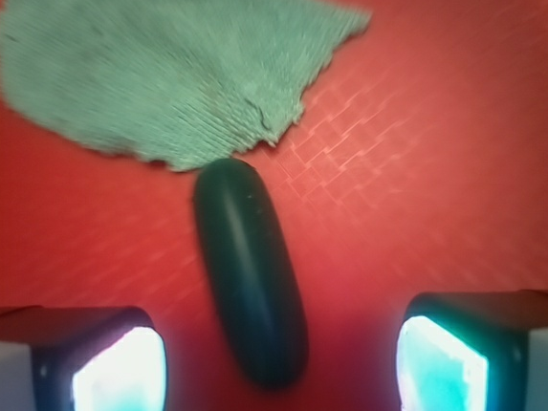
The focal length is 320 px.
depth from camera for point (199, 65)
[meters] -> The depth is 0.114m.
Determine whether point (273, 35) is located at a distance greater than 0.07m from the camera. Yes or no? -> Yes.
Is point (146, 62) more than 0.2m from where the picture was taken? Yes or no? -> No.
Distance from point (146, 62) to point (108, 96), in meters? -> approx 0.019m
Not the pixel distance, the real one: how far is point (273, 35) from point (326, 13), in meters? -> Best guess: 0.021m.
